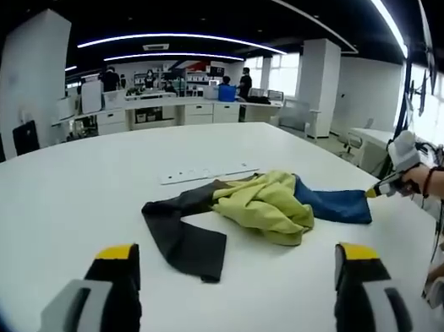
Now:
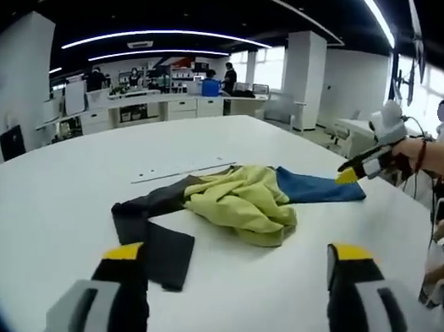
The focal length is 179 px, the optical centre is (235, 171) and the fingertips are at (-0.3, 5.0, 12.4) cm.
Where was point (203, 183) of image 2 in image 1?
[229, 188]
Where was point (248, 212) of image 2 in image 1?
[274, 216]
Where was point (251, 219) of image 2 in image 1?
[277, 222]
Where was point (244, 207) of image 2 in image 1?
[270, 211]
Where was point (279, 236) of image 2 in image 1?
[299, 236]
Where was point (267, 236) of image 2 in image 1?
[289, 236]
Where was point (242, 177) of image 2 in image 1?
[264, 181]
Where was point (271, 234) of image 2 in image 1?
[292, 234]
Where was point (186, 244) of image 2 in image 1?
[219, 241]
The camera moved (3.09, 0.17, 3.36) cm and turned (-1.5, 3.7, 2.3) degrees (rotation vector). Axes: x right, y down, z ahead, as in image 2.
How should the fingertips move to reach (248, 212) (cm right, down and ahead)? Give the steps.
Same point in image 1: (274, 216)
Lens distortion: too large to triangulate
Depth ~ 24.5 cm
Right of the camera = (x - centre x) * depth / focal length = (248 - 235) * 24.5 / 179 = 1.8 cm
Down from the camera = (y - centre y) * depth / focal length = (212 - 171) * 24.5 / 179 = 5.6 cm
From the fingertips = (right, down, depth) - fingertips = (1.8, 5.6, 24.5) - (-0.3, 5.0, 12.4) = (2.1, 0.6, 12.1) cm
If I closed now, would that point be between the fingertips? no
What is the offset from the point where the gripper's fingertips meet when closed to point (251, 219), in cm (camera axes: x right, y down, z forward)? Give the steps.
Same point in image 1: (277, 222)
Lens distortion: too large to triangulate
Depth ~ 24.3 cm
Right of the camera ~ 2.2 cm
Down from the camera ~ 6.7 cm
From the fingertips = (right, down, depth) - fingertips = (2.2, 6.7, 24.3) - (-0.3, 5.0, 12.4) = (2.5, 1.7, 11.9) cm
If I closed now, would that point be between the fingertips? no
